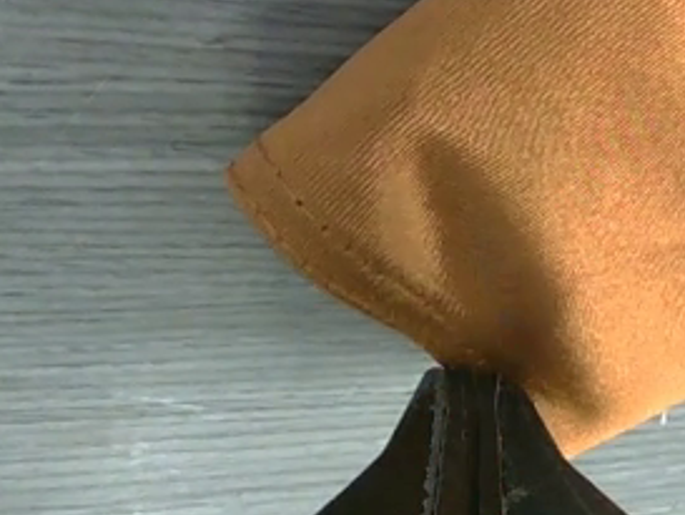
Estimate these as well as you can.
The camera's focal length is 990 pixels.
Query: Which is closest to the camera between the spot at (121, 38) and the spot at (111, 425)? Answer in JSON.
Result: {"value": "spot at (121, 38)"}
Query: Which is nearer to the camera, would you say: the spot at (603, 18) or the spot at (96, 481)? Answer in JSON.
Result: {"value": "spot at (603, 18)"}
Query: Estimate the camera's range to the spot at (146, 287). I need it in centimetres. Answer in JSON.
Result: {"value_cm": 14.0}
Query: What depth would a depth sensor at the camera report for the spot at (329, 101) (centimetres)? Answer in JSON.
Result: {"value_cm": 11.5}
